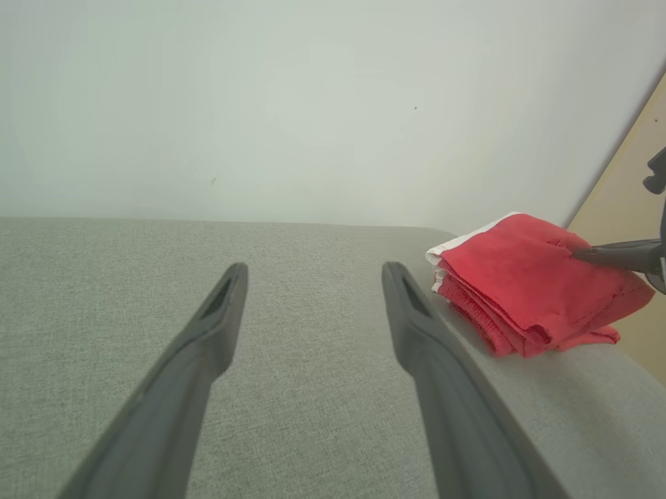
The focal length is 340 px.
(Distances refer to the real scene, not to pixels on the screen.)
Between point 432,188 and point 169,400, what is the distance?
87.2 cm

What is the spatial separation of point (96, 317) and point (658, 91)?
4.879 ft

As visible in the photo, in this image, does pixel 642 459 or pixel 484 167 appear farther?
pixel 484 167

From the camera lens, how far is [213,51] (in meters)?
0.497

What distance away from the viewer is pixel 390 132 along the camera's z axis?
2.375 ft

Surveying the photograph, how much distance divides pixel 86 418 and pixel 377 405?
7.55 inches

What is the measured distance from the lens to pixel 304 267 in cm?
38.5

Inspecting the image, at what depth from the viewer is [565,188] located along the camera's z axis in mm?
1176

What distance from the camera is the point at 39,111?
0.422 metres

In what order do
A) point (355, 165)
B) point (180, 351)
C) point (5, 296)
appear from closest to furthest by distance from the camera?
point (180, 351) → point (5, 296) → point (355, 165)

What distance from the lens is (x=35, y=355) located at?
0.632 ft

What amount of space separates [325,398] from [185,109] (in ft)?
1.571

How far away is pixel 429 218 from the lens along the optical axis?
91.5 centimetres

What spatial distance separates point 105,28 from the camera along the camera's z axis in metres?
0.421

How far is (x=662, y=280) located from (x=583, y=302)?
6.5cm

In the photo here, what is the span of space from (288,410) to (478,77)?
0.812 meters

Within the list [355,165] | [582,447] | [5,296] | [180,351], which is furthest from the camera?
[355,165]

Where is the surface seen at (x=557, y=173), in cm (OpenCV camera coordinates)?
(71.3, -24.1, 110.7)

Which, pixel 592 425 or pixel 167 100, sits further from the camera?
pixel 167 100

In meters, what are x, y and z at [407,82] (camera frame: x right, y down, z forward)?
(0.148, -0.331, 0.688)

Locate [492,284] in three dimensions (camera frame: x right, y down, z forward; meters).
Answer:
(0.168, 0.037, 0.363)

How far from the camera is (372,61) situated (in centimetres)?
63.1
